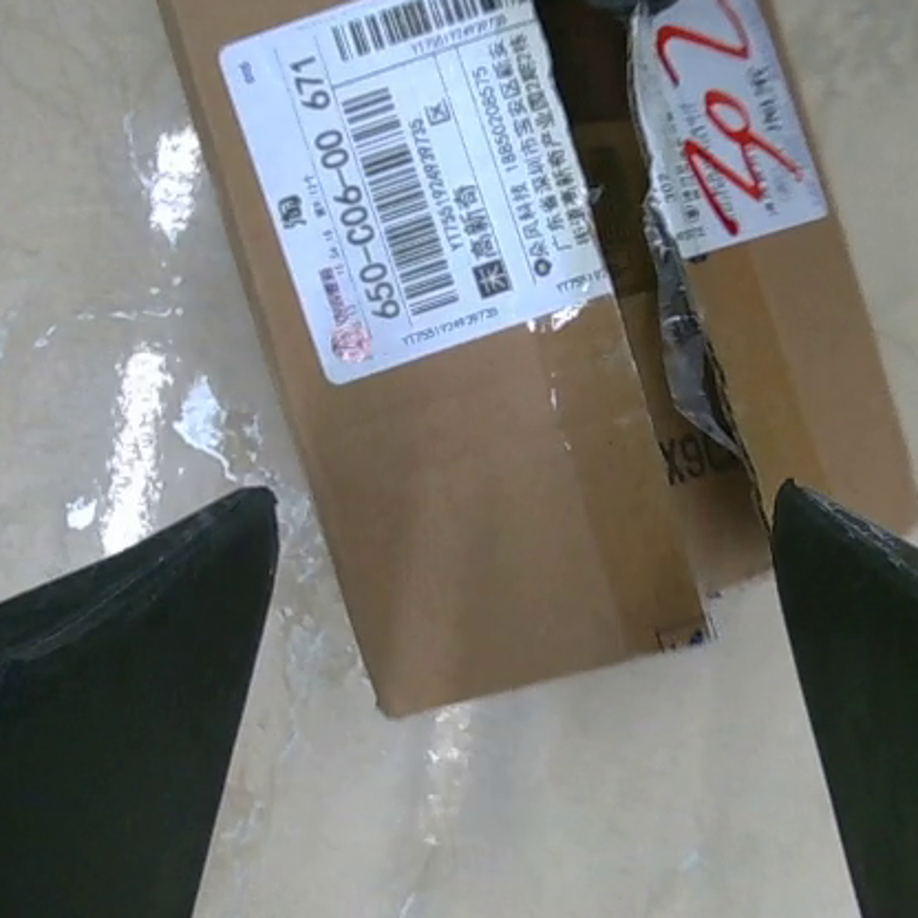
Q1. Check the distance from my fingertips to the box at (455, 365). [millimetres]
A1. Around 44 millimetres to the box at (455, 365).

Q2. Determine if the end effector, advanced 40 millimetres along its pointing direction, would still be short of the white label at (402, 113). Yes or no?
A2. Yes.

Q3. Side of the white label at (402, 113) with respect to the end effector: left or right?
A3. Easy: left.

